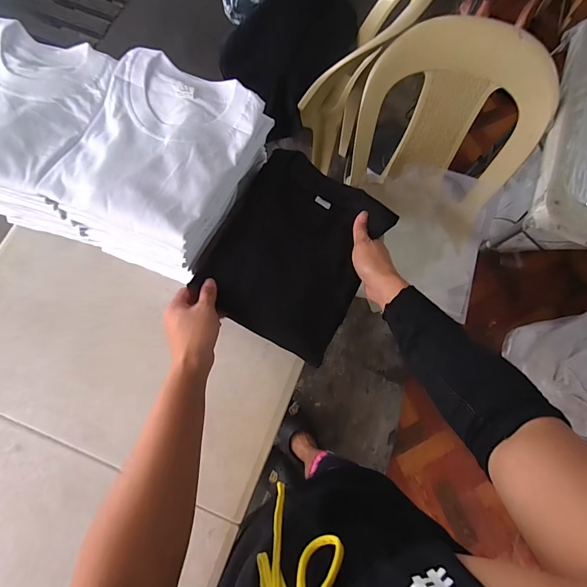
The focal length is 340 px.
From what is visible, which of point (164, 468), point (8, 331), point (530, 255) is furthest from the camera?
point (530, 255)

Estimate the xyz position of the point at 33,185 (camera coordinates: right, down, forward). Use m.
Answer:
(-0.332, -0.139, 0.430)

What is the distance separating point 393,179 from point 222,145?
0.748 metres

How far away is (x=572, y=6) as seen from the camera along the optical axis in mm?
1845

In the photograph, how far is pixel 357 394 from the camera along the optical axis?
4.471 feet

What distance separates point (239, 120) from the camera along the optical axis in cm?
48.0

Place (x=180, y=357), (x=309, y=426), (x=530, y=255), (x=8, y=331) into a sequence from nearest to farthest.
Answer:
(x=180, y=357) → (x=8, y=331) → (x=309, y=426) → (x=530, y=255)

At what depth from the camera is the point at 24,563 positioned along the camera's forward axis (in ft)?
1.717

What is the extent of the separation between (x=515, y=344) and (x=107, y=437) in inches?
53.42

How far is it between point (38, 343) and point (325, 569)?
56.1cm

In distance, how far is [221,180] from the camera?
0.469 m

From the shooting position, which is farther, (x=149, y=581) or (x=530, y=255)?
(x=530, y=255)

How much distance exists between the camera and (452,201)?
1038 mm

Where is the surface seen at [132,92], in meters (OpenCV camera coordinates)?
(-0.228, -0.284, 0.477)

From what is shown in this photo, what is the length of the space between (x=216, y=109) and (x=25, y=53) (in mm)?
300

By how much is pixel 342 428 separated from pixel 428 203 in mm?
872

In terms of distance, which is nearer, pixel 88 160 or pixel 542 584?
pixel 542 584

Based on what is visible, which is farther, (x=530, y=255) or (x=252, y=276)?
(x=530, y=255)

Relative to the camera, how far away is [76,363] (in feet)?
1.953

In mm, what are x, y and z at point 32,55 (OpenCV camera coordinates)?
(-386, -353, 494)

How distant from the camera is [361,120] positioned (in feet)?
2.879

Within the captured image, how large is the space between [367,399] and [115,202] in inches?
46.78

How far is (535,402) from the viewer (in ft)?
1.142
